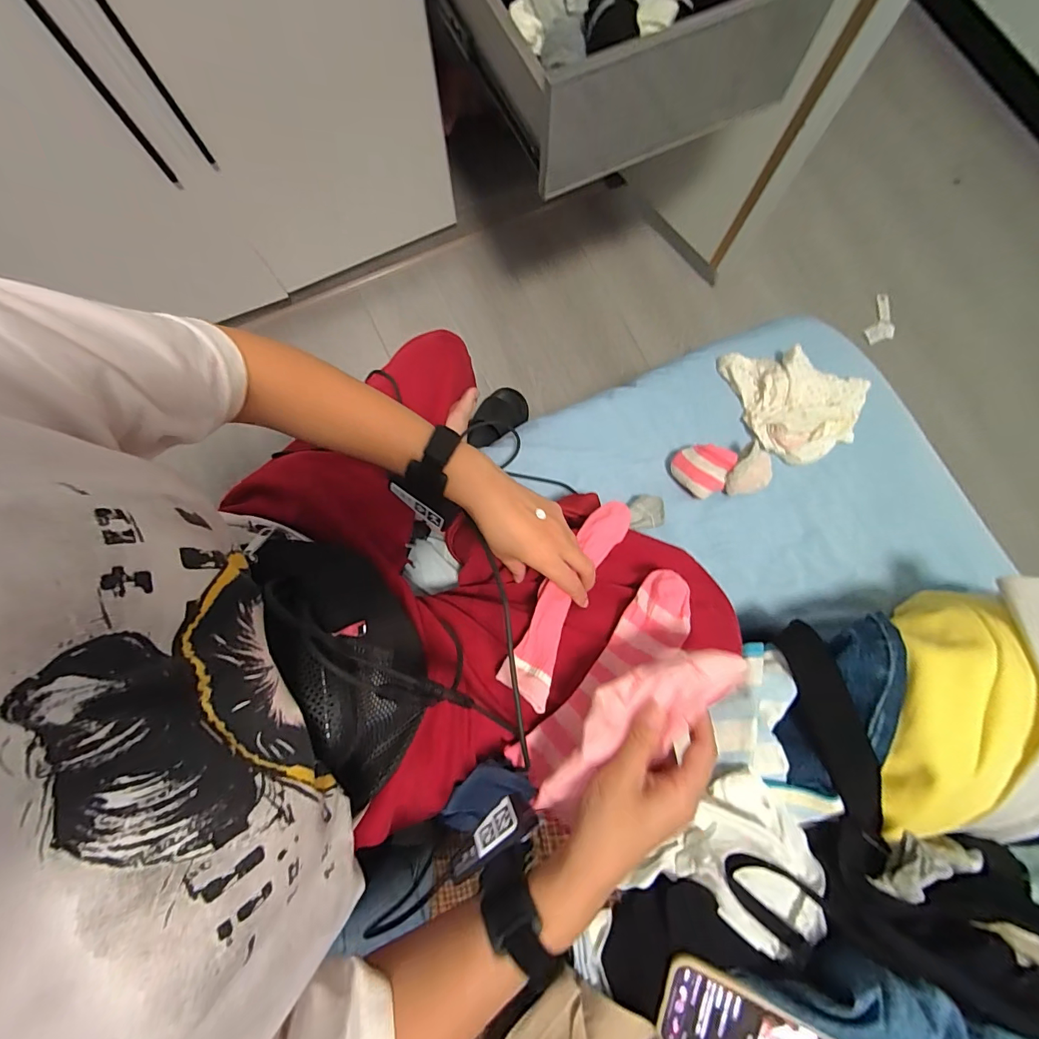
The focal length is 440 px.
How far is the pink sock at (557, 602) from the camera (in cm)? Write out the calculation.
Edges: (612, 501), (520, 696)
Real size ~ 21.9 cm
Size in the image = sqrt((612 - 520)**2 + (696 - 501)**2) = 216 px
Distance from the camera = focal length * real size / size in the image = 440 * 21.9 / 216 = 44.6 cm
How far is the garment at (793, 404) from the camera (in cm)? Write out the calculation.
Edges: (727, 383), (871, 383)
Real size ~ 20.4 cm
Size in the image = 871 - 727 = 144 px
Distance from the camera = focal length * real size / size in the image = 440 * 20.4 / 144 = 62.3 cm
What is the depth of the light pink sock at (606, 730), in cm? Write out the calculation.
Edges: (534, 804), (745, 662)
Real size ~ 19.1 cm
Size in the image = sqrt((745 - 534)**2 + (804 - 662)**2) = 254 px
Distance from the camera = focal length * real size / size in the image = 440 * 19.1 / 254 = 33.1 cm
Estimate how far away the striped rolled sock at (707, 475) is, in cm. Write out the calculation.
Edges: (669, 462), (737, 462)
Real size ~ 9.2 cm
Size in the image = 737 - 669 = 68 px
Distance from the camera = focal length * real size / size in the image = 440 * 9.2 / 68 = 59.5 cm
